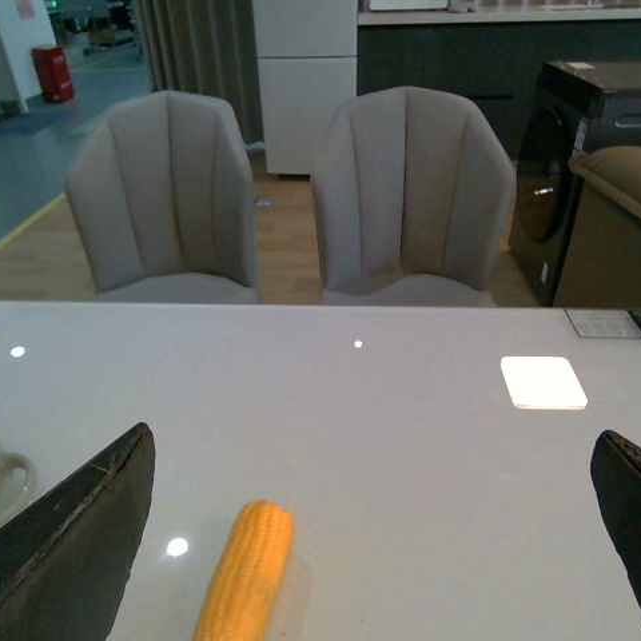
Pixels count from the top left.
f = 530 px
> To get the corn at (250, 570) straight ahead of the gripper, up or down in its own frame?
down
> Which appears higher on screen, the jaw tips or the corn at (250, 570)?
the jaw tips
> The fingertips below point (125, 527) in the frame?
no
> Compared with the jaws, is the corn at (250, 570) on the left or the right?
left
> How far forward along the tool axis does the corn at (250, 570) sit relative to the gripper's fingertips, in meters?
approximately 0.17 m
